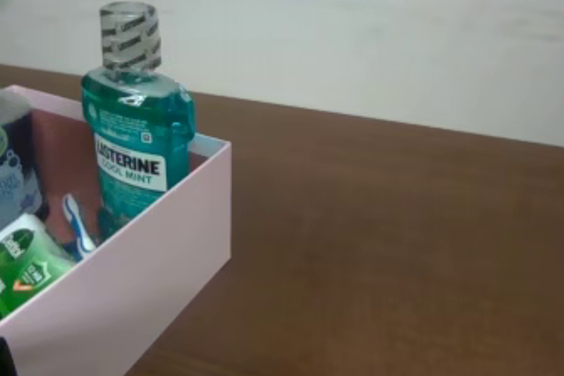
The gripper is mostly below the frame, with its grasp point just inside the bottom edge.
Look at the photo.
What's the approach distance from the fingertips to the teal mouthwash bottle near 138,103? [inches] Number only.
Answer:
8.7
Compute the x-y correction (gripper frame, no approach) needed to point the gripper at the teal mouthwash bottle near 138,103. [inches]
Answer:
left 3.1, then down 0.9
